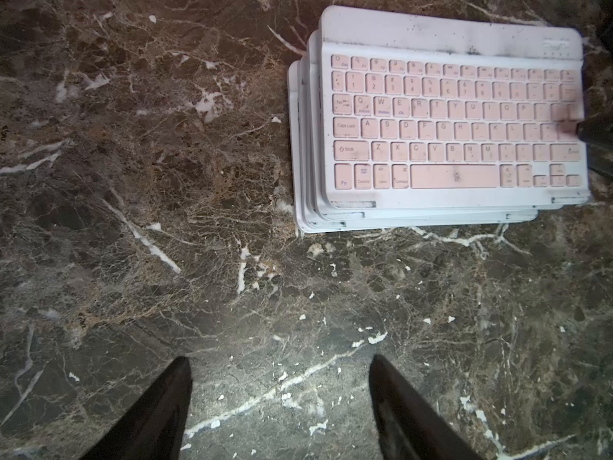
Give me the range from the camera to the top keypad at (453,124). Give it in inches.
9.7 inches.
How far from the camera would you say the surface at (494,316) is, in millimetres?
313 millimetres.
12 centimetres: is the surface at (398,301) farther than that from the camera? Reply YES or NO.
YES.
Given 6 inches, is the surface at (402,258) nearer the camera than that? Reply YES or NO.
NO.
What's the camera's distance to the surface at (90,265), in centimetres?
19.5 centimetres.
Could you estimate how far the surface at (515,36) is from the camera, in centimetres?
26.3 centimetres.
